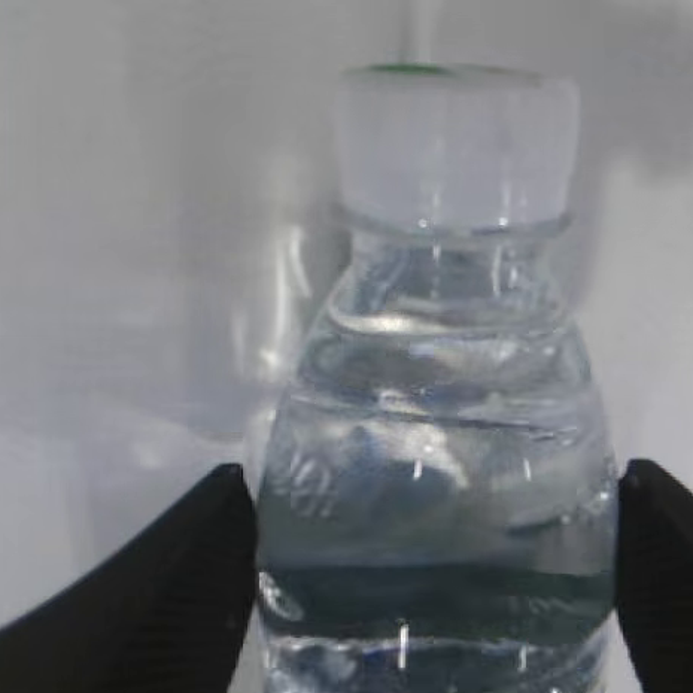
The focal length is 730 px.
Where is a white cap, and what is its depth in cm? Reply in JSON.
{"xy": [461, 148], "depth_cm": 12.3}
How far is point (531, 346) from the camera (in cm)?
13.9
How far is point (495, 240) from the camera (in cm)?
13.1
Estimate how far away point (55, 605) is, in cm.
7.8
